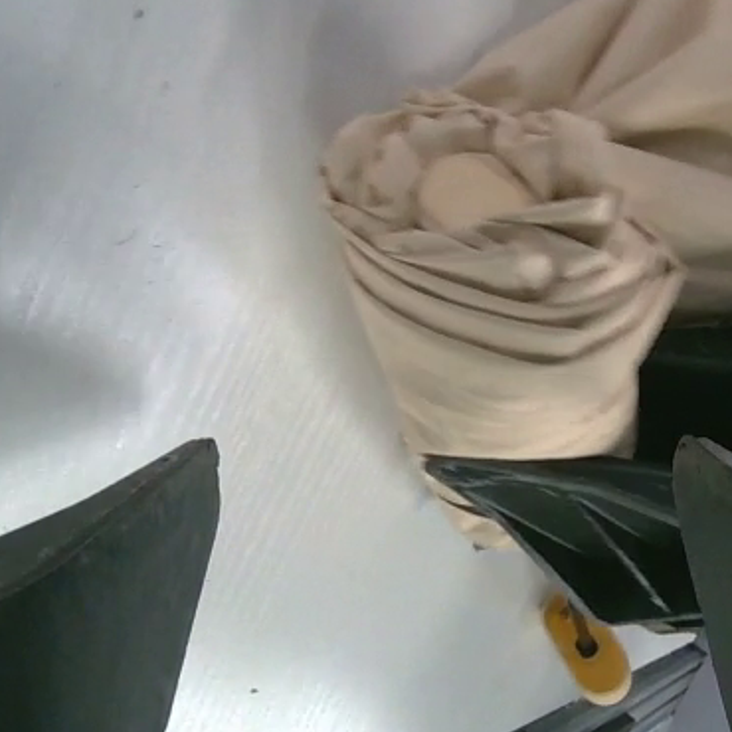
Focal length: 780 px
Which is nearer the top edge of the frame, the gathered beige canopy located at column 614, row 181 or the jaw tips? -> The gathered beige canopy located at column 614, row 181.
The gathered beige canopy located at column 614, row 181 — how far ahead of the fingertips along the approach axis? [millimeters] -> 51 millimeters.
